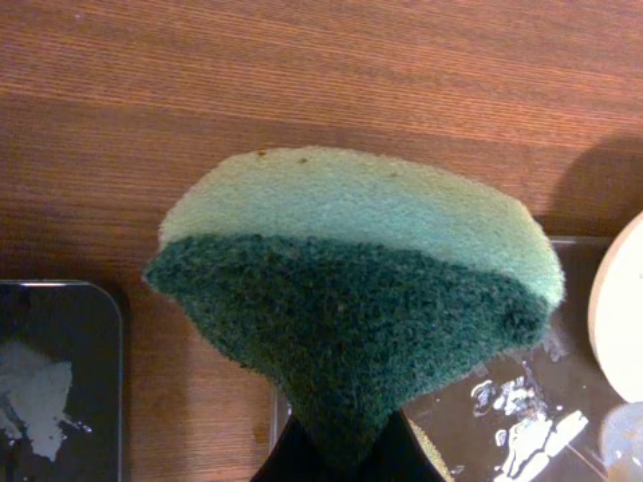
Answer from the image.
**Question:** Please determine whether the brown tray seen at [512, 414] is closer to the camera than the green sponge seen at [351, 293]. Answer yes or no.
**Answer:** no

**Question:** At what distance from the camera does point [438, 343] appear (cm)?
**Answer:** 6.8 centimeters

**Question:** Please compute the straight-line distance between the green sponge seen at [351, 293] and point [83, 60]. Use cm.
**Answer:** 29.3 centimeters

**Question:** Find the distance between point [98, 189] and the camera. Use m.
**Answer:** 0.288 meters

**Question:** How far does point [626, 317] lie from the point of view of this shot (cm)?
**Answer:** 33.0 centimeters

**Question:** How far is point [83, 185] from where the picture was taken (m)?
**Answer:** 0.286 meters

